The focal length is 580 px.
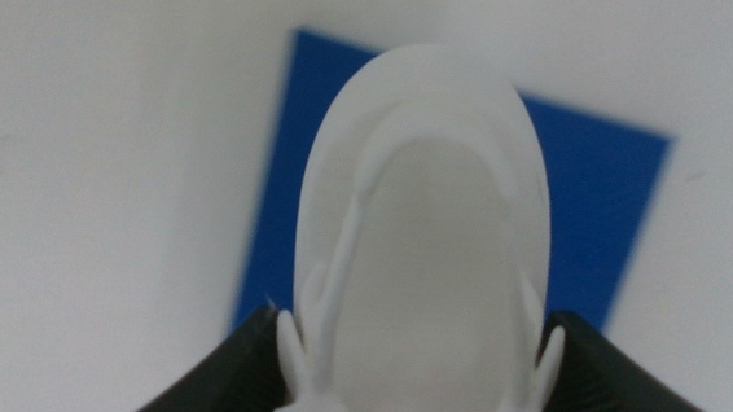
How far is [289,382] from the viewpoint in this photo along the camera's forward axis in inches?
4.51

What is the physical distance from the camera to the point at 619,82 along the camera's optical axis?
164mm

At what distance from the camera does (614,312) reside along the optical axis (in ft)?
0.575

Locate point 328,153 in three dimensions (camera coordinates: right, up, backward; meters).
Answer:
(-0.010, 0.013, -0.148)

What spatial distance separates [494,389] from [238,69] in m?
0.114

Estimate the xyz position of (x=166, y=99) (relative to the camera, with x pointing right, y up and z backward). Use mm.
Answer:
(-60, 32, -177)

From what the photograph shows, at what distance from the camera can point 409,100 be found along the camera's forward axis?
146mm

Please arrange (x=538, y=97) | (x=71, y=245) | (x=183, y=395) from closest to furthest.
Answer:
1. (x=183, y=395)
2. (x=538, y=97)
3. (x=71, y=245)

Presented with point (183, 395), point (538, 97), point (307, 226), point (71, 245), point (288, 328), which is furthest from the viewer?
point (71, 245)

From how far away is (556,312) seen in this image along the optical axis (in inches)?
4.63

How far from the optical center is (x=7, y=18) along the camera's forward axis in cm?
17.6

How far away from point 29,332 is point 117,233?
4.7cm

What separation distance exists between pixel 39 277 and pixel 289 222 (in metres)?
0.084

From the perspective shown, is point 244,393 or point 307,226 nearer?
point 244,393

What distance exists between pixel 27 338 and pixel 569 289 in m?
0.174

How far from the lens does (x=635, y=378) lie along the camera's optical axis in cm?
8.9

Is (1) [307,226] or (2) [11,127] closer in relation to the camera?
(1) [307,226]

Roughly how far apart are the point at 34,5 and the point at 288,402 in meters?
0.139

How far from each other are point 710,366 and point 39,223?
213mm

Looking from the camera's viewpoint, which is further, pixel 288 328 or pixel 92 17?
pixel 92 17

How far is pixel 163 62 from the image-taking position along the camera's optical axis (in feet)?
0.575

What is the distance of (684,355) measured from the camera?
180mm

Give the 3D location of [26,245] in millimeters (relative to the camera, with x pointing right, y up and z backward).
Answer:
(-108, -13, -190)
